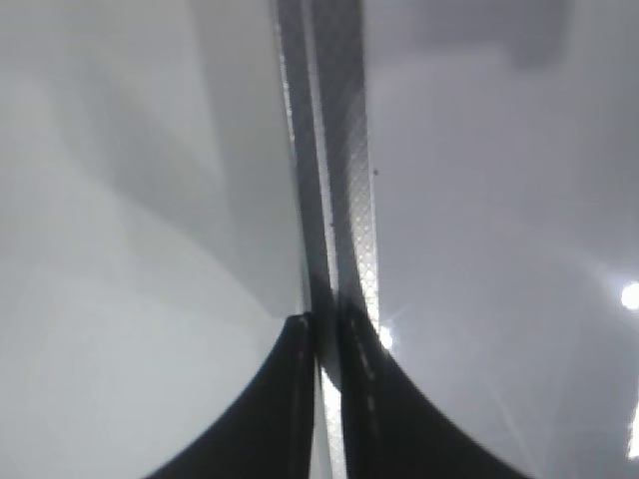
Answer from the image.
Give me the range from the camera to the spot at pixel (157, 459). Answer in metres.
Around 0.171 metres.
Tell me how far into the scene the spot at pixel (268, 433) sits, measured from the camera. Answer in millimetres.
Around 71 millimetres.
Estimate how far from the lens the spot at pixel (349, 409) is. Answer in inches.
Around 3.6 inches.
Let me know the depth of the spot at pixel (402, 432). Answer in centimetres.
Around 7.2 centimetres.
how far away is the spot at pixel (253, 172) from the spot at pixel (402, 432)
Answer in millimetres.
Around 80 millimetres.
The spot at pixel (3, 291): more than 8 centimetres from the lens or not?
Yes.
